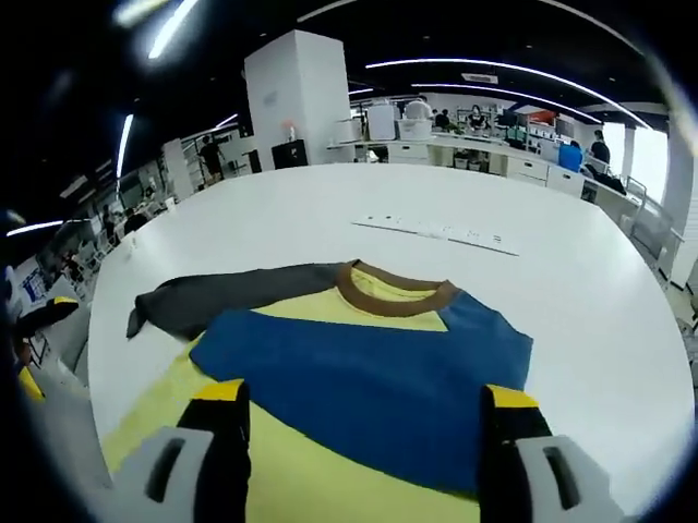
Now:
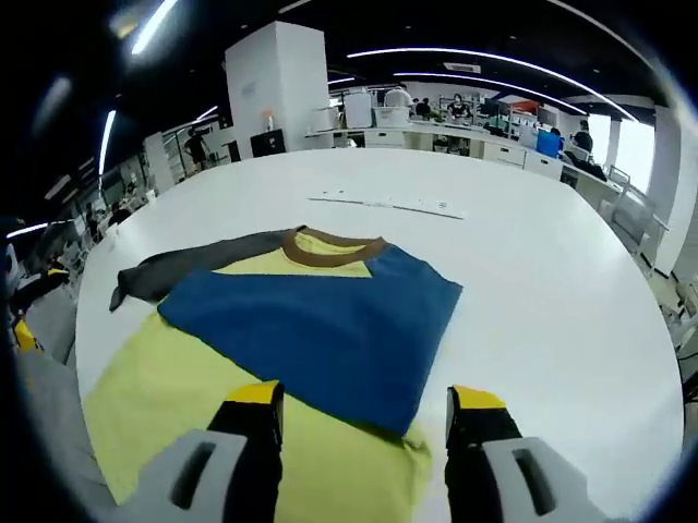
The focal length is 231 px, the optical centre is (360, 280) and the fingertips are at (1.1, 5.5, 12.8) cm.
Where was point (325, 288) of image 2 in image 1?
[397, 344]
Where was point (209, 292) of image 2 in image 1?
[252, 339]
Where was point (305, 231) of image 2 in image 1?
[361, 267]
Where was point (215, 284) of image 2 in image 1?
[259, 329]
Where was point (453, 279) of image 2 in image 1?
[522, 330]
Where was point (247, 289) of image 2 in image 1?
[299, 338]
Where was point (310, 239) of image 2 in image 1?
[369, 278]
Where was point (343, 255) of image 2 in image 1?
[411, 302]
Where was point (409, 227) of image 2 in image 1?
[466, 263]
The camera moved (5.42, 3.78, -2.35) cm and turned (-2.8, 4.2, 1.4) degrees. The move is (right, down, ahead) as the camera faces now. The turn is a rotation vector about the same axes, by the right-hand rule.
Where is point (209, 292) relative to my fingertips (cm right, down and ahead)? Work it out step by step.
Same point in image 1: (252, 339)
Lens distortion: too large to triangulate
Depth by eye ≈ 22.5 cm
Right of the camera ≈ -17.3 cm
Down from the camera ≈ 1.4 cm
Offset = (right, down, depth) − fingertips = (-17.3, 1.4, 22.5) − (1.1, 5.5, 12.8) = (-18.4, -4.1, 9.7) cm
Between the fingers? no
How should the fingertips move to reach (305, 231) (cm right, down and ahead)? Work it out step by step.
Same point in image 1: (361, 267)
Lens distortion: small
Corrected for the turn = (361, 267) rotated by (2.8, -4.2, -1.4) degrees = (344, 256)
Disparity in x = 344 − 305 = 39 px
Pixels from centre = 344 − 360 = -16 px
Depth = (focal length × move right − pixels from centre × move ahead) ÷ disparity = (231 × 5.42 − (-16) × (-2.35)) ÷ 39 = (1252.02 − 37.6) ÷ 39 = 1214.42 ÷ 39 = 31.1 cm
Right of the camera ≈ -7.6 cm
Down from the camera ≈ -6.8 cm
Offset = (right, down, depth) − fingertips = (-7.6, -6.8, 31.1) − (1.1, 5.5, 12.8) = (-8.7, -12.3, 18.3) cm
Between the fingers? no
